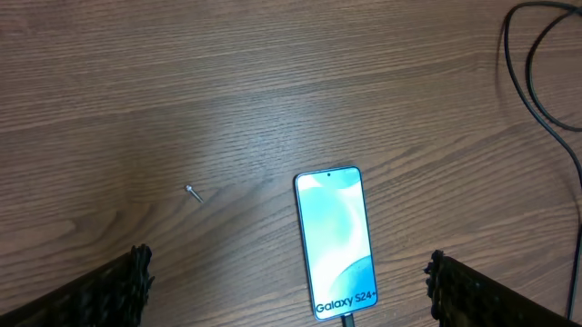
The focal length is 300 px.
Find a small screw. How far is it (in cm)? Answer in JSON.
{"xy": [191, 191], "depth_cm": 29.1}
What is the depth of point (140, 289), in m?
0.098
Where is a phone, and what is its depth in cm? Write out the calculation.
Pixel: (328, 189)
Edge pixels: (303, 247), (369, 238)
Apparent size = sqrt((369 - 303)^2 + (247 - 238)^2) = 67 px
Physical size: about 7.4 cm
Depth = focal length * physical size / apparent size = 300 * 7.4 / 67 = 33.1 cm
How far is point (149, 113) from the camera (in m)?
0.284
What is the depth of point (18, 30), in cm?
26.0
